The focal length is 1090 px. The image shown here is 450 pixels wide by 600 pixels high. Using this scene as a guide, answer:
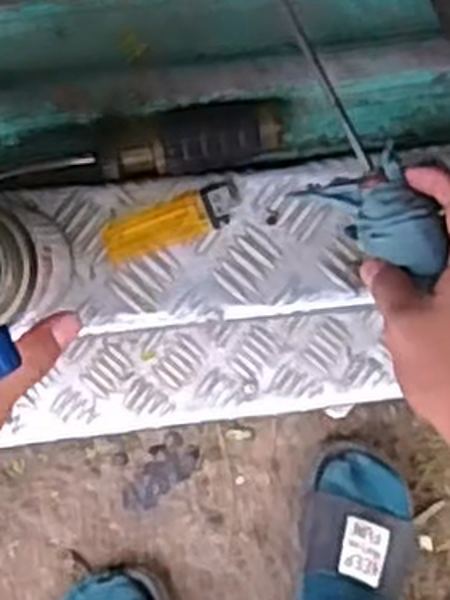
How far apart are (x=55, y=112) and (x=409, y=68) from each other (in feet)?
0.690

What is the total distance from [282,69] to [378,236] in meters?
0.127

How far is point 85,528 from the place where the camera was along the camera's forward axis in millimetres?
1108

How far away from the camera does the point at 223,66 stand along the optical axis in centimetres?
64.0

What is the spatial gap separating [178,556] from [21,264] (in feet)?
2.294

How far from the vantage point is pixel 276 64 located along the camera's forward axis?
2.108ft

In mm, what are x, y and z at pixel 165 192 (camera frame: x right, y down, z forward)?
(-34, -62, 630)

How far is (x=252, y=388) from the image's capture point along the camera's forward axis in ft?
2.938

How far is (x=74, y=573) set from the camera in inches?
43.52

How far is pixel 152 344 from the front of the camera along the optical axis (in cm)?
89.1

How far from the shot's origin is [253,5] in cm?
63.7

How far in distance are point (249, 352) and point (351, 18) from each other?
328mm

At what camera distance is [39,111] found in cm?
62.9

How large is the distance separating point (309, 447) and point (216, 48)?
56.9 cm

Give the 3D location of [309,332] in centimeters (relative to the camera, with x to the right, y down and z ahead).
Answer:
(6.7, 2.4, 89.6)

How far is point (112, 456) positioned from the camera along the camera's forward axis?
1.110 m

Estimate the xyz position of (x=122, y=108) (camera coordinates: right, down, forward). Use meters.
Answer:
(-0.060, -0.113, 0.635)

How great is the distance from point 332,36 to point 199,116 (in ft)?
0.320
